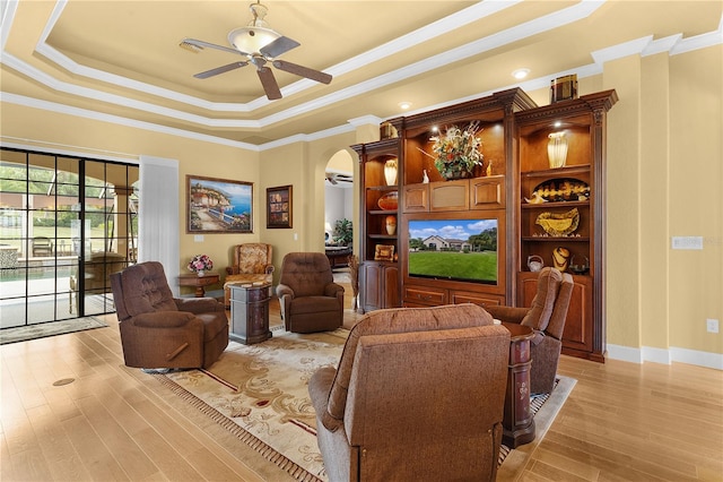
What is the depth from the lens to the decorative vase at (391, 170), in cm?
535.9
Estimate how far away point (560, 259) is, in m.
4.000
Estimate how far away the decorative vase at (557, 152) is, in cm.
394.3
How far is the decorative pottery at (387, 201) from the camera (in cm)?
551.4
